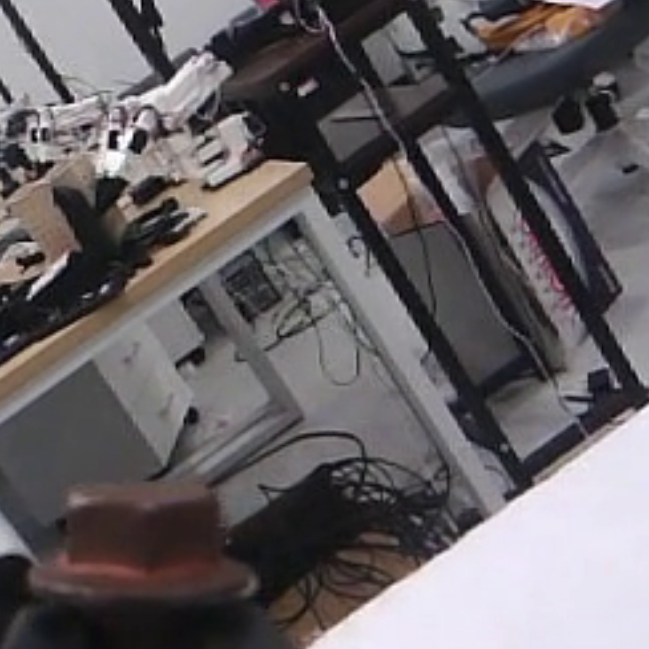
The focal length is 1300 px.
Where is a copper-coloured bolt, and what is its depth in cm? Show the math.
Location: (144, 543)
Edges: (143, 488), (143, 602)
Span in pixels = 602 - 488 = 114 px
Physical span ~ 1.0 cm
Distance from the camera = focal length * physical span / span in pixels = 1300 * 1.0 / 114 = 11.4 cm
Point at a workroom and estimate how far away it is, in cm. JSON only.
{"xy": [144, 397], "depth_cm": 334.0}
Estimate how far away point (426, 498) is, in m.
2.155
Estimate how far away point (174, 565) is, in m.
0.113
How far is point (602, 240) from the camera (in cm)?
293.7
